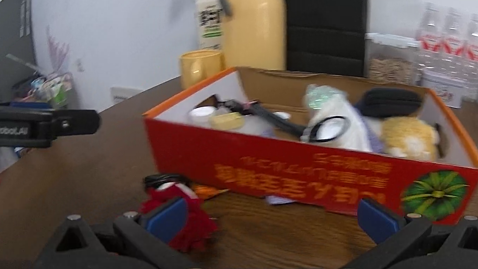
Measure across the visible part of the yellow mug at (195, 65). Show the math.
Physical size: about 10.0 cm
Edge pixels: (180, 73), (222, 53)
Size in pixels = sqrt((222 - 180)^2 + (73 - 53)^2) = 47 px
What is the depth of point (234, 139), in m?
0.218
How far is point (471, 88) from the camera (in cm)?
50.2
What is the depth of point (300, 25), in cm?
58.4
